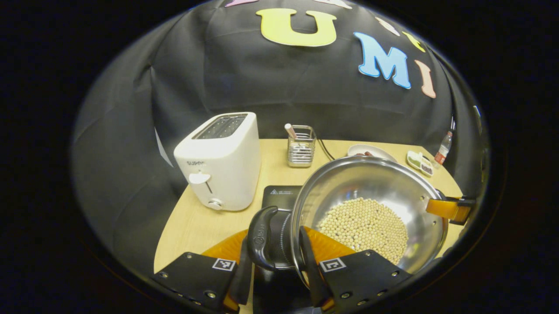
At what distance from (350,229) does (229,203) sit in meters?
0.22

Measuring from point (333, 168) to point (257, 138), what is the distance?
223 mm

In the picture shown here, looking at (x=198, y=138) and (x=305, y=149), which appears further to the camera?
(x=305, y=149)

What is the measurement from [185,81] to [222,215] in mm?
568

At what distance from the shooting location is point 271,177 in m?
0.39

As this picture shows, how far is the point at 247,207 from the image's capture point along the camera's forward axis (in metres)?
0.29

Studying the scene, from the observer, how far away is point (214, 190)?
0.22m

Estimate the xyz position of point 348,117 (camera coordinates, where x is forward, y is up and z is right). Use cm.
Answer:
(53.0, 20.5, 30.1)

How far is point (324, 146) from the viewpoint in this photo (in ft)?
1.71

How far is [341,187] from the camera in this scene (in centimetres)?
21.6

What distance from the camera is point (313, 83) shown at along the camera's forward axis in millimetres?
441

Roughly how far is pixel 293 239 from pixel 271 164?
0.34m

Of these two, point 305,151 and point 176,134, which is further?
point 176,134

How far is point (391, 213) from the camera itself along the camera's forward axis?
7.19 inches

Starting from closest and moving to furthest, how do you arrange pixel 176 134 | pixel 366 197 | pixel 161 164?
pixel 366 197
pixel 161 164
pixel 176 134

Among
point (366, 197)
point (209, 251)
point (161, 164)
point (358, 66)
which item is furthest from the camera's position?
point (161, 164)

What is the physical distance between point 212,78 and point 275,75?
0.792 feet

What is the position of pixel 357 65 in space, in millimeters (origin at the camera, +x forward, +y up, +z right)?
(372, 432, 318)

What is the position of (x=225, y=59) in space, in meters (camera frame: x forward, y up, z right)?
(0.361, 0.419, -0.199)

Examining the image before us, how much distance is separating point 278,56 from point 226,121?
0.34 meters

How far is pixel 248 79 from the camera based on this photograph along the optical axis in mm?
425

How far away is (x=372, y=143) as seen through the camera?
562 mm

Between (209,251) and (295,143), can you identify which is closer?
(209,251)
